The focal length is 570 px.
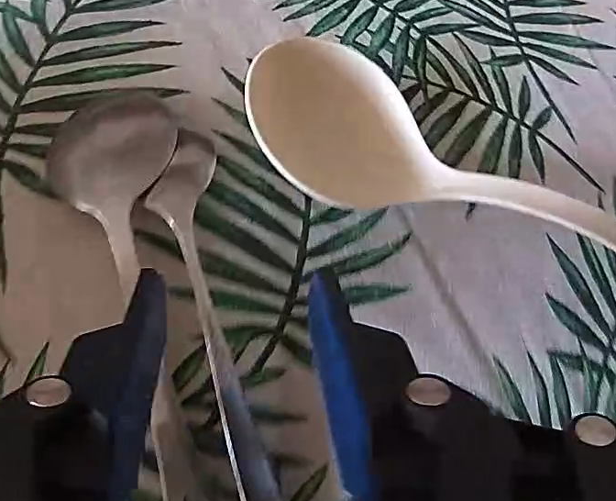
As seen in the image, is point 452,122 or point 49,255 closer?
point 49,255

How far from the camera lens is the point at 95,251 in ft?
0.510

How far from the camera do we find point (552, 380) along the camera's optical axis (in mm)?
161

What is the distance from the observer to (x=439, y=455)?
7.2 cm

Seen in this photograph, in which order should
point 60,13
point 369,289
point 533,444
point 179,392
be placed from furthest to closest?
point 60,13, point 369,289, point 179,392, point 533,444

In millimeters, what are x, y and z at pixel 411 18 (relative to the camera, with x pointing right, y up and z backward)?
(44, 92, -214)

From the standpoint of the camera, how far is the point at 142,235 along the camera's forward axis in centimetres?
15.9

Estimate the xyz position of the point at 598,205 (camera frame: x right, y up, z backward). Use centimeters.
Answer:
(10.8, 1.2, -19.0)

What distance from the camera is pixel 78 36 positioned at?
7.28 inches

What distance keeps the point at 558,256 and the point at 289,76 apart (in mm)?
107

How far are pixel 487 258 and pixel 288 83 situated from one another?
8.3 centimetres

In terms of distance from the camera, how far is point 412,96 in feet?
0.642

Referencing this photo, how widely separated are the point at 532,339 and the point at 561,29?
148 millimetres

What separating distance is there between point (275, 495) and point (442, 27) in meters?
0.183

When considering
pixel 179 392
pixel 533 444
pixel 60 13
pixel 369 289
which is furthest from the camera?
pixel 60 13

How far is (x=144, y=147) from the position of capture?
161 millimetres

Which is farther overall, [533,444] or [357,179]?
[357,179]

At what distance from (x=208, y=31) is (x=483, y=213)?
118 millimetres

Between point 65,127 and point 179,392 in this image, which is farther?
point 65,127

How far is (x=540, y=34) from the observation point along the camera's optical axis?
223mm

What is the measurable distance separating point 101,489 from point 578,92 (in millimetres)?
224

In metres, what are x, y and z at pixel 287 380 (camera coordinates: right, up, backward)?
(-0.005, -0.035, -0.150)

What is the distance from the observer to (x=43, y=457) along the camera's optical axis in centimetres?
6.7
